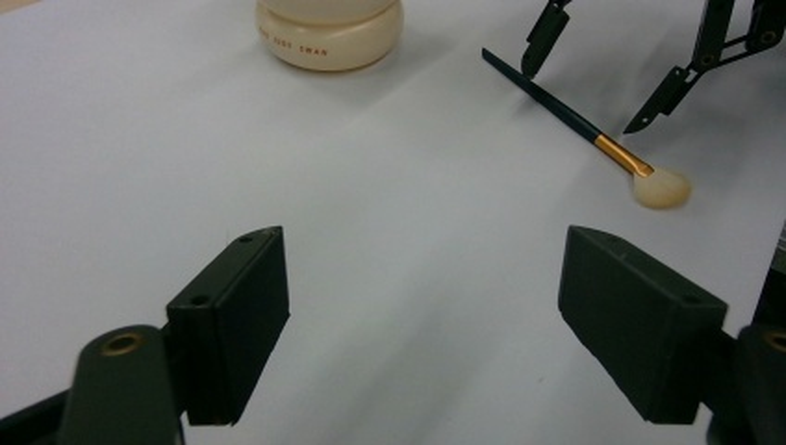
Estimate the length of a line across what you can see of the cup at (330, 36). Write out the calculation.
Physical size ≈ 9.1 cm
Endpoints: (262, 36), (399, 36)
Apparent size = 399 − 262 = 137 px
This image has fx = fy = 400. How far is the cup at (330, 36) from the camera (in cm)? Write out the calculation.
Depth = focal length × physical size / apparent size = 400 × 9.1 / 137 = 26.6 cm
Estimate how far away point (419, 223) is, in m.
0.205
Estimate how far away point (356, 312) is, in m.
0.175
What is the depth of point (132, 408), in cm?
5.1
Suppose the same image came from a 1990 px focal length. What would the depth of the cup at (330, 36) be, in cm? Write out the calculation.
Depth = focal length × physical size / apparent size = 1990 × 9.1 / 137 = 132.2 cm
